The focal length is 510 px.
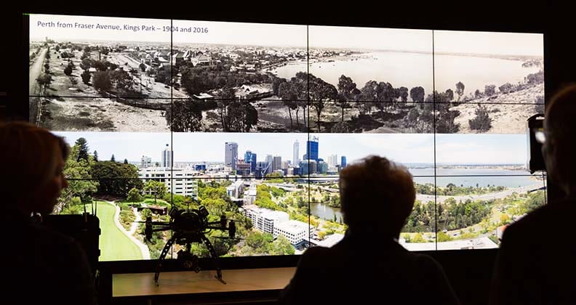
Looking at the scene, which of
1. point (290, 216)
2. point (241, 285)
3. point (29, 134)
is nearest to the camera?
point (29, 134)

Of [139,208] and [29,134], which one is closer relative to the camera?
[29,134]

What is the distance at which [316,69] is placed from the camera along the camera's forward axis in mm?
4117

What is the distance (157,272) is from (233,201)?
2.72 ft

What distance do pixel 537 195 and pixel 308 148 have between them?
211cm

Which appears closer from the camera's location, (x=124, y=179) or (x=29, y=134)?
(x=29, y=134)

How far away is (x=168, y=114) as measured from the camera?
389 cm

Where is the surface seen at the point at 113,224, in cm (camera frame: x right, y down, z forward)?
(-132, 54, 382)

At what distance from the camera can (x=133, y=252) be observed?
12.5 feet

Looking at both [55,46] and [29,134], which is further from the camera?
[55,46]

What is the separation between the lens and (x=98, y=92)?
12.5 ft

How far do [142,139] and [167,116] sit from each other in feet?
0.84

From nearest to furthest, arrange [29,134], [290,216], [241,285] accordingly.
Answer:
[29,134] < [241,285] < [290,216]

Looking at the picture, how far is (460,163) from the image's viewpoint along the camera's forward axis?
433 centimetres

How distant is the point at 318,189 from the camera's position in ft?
13.5

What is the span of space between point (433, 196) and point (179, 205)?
2.10 meters

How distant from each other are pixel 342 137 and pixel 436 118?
840 millimetres

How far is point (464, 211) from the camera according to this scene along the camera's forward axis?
14.2ft

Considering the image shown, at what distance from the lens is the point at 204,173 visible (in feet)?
13.0

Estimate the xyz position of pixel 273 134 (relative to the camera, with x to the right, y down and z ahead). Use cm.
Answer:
(-12, -14, 408)

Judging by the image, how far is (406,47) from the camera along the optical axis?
14.0 ft

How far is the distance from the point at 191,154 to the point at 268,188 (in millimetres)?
662

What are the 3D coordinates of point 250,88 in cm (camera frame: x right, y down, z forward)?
(-30, -51, 405)
